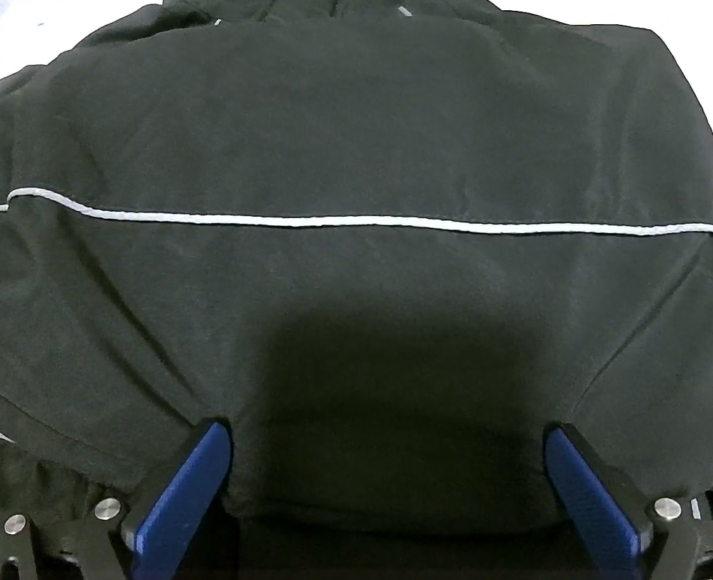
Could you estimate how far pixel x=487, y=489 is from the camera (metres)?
0.100
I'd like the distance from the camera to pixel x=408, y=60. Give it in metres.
0.144
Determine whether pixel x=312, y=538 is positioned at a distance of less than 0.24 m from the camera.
yes
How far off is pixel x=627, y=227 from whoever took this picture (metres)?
0.120
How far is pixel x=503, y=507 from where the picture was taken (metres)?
0.098
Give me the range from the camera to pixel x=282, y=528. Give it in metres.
0.102
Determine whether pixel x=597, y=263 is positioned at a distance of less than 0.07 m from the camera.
no
